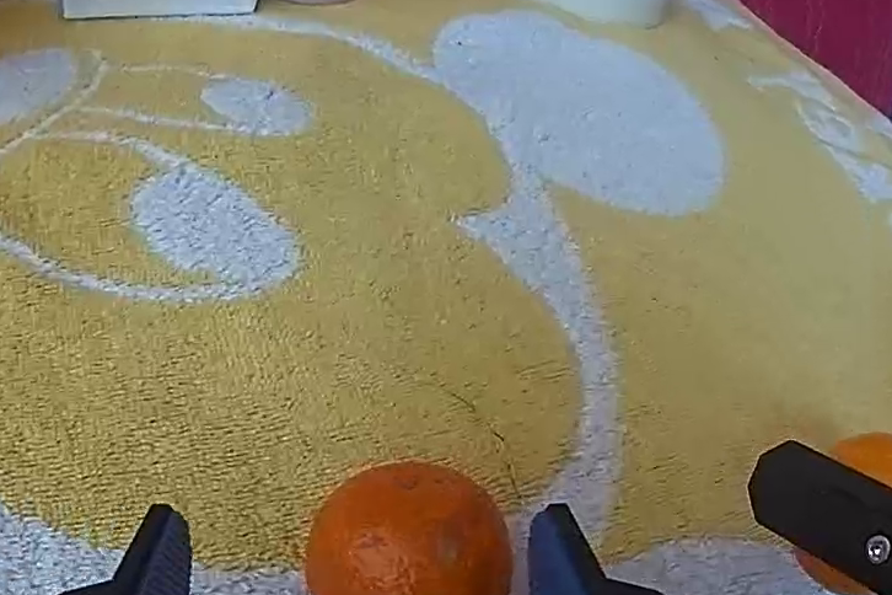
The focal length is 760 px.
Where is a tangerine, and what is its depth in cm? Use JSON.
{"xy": [407, 577], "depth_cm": 12.6}
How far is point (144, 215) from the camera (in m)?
0.22
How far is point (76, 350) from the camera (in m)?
0.18
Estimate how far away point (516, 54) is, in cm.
32.3
